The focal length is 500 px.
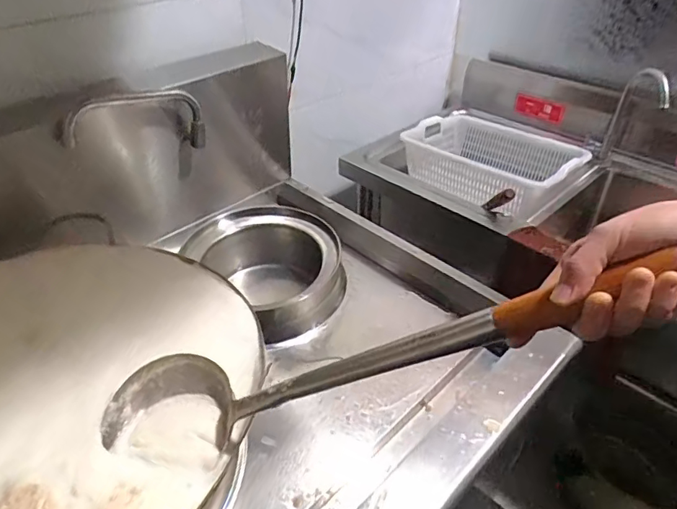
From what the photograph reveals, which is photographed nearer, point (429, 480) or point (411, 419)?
point (429, 480)

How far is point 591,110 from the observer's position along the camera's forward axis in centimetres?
131.1

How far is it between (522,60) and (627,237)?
4.053 ft

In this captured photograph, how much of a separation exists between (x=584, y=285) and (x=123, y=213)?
96.0 cm

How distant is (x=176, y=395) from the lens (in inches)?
22.01

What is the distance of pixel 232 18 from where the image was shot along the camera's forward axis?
111.7 centimetres

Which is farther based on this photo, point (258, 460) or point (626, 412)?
point (626, 412)

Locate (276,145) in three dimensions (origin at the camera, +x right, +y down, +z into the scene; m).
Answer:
(-0.151, -0.266, 1.213)

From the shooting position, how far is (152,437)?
0.518m

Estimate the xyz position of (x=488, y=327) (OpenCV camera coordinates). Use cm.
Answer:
(10.4, 5.0, 34.4)

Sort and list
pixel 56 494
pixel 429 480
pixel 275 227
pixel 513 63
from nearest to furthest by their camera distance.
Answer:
pixel 56 494
pixel 429 480
pixel 275 227
pixel 513 63

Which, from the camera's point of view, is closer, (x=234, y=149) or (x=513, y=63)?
(x=234, y=149)

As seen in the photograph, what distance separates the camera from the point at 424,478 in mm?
689

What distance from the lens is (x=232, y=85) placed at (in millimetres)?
1078

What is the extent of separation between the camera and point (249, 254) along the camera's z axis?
3.399ft

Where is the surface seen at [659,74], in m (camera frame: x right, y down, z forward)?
(0.678, -0.380, 1.046)

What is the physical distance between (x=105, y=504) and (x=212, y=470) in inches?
3.81

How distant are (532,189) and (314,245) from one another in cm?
50.3

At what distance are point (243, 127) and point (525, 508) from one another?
1.186 meters

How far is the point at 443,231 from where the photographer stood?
1.129 metres

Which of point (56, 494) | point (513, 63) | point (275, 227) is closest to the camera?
point (56, 494)

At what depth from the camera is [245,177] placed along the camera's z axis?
4.201ft

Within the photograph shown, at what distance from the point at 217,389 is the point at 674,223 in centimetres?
45.6
